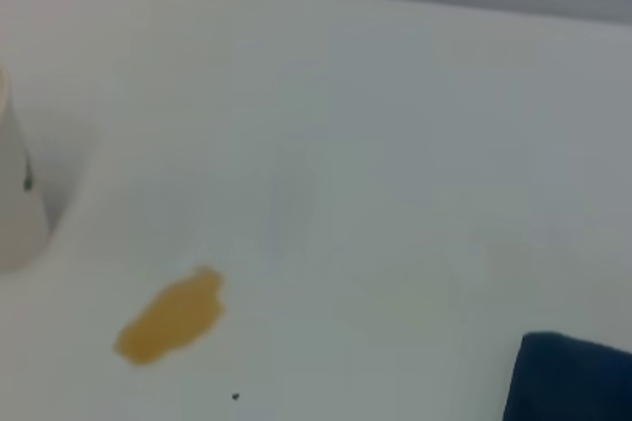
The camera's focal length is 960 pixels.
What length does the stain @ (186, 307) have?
~7.5cm
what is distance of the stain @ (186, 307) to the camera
~56.6cm
